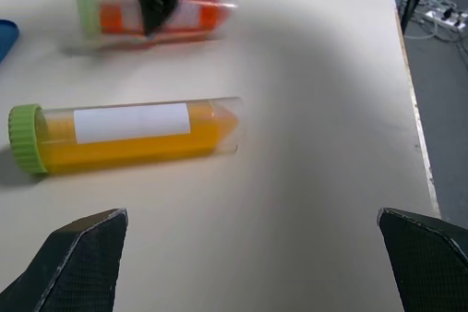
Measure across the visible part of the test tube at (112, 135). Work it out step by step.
True size ≈ 12.3 cm
Opposite edges: (9, 139), (237, 132)
Size in the image = √((237 - 9)² + (139 - 132)²) = 228 px
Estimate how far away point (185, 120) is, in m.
0.19
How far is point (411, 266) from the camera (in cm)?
8.4
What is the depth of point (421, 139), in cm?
23.3
